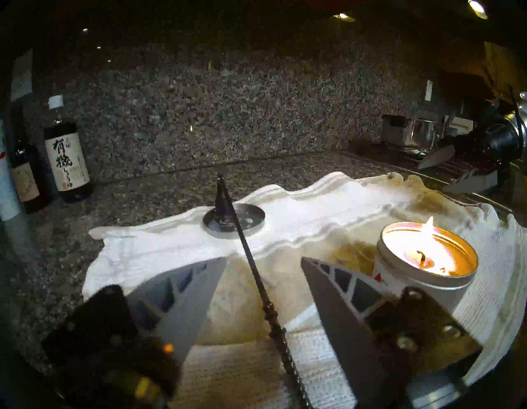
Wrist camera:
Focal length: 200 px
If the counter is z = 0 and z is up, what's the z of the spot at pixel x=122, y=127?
Its height is 0.121 m.

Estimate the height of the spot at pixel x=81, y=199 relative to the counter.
Its height is 0.000 m.

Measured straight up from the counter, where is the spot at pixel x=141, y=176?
It's 0.000 m up.

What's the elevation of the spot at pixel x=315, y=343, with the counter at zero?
It's 0.016 m up.

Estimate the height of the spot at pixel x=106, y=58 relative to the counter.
It's 0.270 m up.

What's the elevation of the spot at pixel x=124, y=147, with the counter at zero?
Its height is 0.075 m.

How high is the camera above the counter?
The camera is at 0.146 m.

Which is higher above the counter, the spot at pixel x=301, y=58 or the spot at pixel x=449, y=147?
It's the spot at pixel x=301, y=58.

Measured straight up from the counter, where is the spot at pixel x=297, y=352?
It's 0.015 m up.

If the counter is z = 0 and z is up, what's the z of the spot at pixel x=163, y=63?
It's 0.250 m up.

